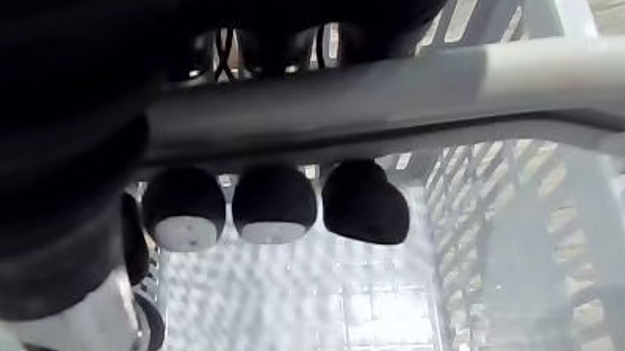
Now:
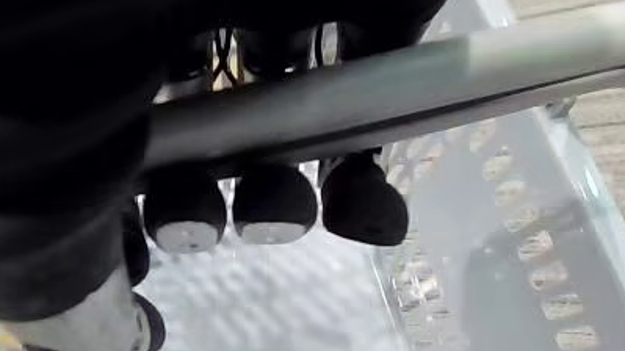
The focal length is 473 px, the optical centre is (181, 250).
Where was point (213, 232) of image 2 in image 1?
on the gripper
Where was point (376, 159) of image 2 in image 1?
on the gripper
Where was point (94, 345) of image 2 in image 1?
on the gripper
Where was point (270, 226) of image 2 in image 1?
on the gripper
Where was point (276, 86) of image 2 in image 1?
on the gripper
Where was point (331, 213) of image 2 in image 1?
on the gripper
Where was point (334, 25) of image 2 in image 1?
on the gripper
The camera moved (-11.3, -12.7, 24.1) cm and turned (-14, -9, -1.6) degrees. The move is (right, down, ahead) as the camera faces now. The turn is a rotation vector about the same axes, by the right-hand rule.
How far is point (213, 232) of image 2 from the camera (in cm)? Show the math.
In image 1: it moves with the camera, so can't triangulate
Depth ~ 9.7 cm
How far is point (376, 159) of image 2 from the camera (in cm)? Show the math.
In image 1: it moves with the camera, so can't triangulate
Depth ~ 10.9 cm
